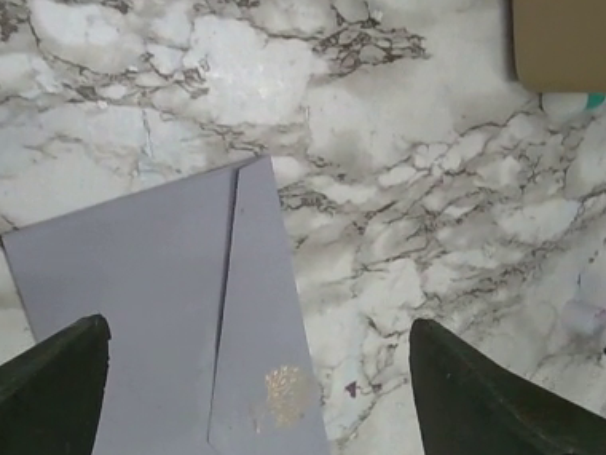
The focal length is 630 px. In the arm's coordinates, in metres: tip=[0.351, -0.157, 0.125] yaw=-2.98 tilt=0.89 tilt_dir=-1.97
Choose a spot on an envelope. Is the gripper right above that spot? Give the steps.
Envelope: pixel (171, 390)
Going straight down, the gripper lands at: (111, 267)
Offset right in the image ≈ 0.024 m
Offset up in the image ≈ -0.054 m
Image right, in the arm's axes = (cos(yaw), sin(yaw)) = (cos(-2.98), sin(-2.98)) = (-0.987, -0.161)
Image up, in the arm's axes = (-sin(yaw), cos(yaw)) = (0.161, -0.987)
Move = offset right · image right + offset up · image up = 0.024 · (-0.987, -0.161) + (-0.054) · (0.161, -0.987) = (-0.032, 0.049) m
New position = tip + move = (0.351, -0.157) + (-0.032, 0.049) = (0.319, -0.108) m
Distance to move = √((-0.032)² + 0.049²) = 0.059 m
Lined up (within 0.02 m)? 0.059 ≥ 0.02, so no
